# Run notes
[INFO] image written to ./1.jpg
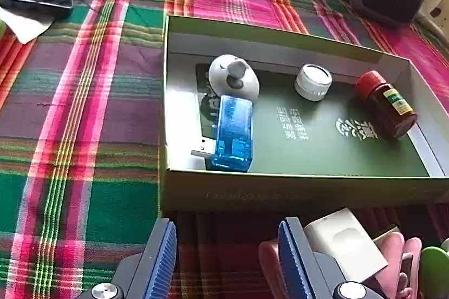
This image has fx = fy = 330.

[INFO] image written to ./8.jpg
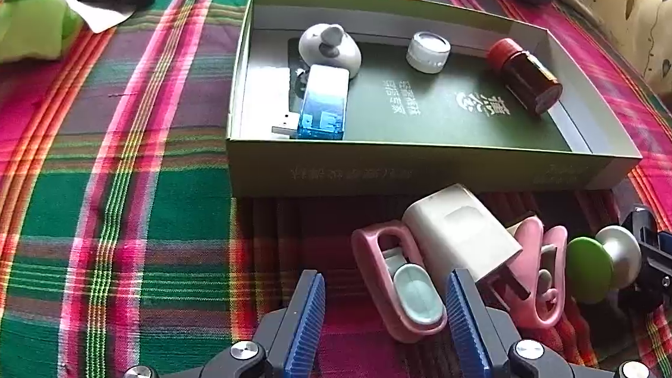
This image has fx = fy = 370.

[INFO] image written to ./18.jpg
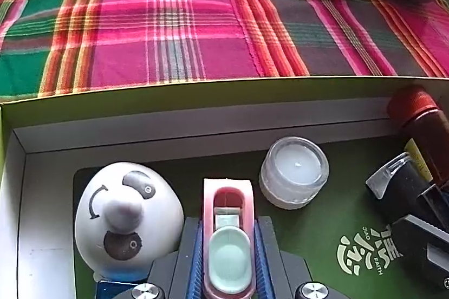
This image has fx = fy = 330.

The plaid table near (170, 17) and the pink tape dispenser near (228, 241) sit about 16.4 cm from each other.
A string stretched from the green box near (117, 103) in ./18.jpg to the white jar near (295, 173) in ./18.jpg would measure 7.7 cm.
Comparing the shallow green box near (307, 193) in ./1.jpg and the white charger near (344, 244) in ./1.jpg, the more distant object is the shallow green box.
